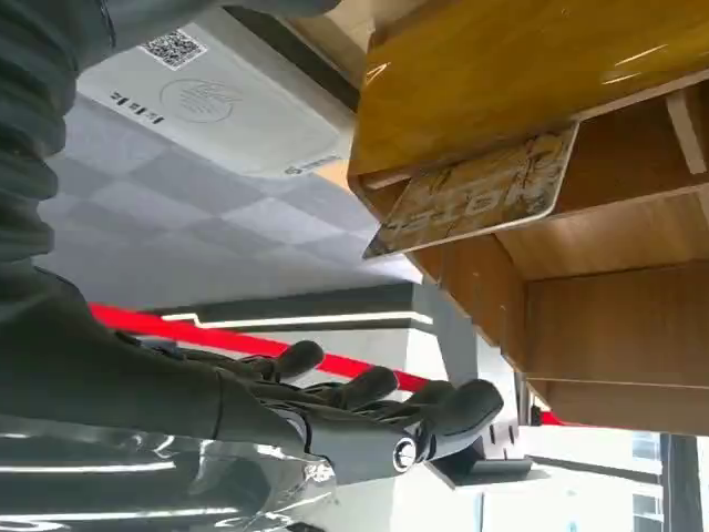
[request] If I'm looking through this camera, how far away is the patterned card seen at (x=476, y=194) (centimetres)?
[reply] Approximately 12.0 cm.
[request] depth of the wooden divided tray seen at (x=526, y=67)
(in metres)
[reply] Approximately 0.129 m.
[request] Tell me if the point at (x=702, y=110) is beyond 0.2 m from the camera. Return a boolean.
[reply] False
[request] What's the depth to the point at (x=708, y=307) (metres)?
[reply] Approximately 0.188 m.
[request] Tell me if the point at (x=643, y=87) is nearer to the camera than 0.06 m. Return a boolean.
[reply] False
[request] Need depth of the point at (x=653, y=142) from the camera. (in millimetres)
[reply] Approximately 130 mm.
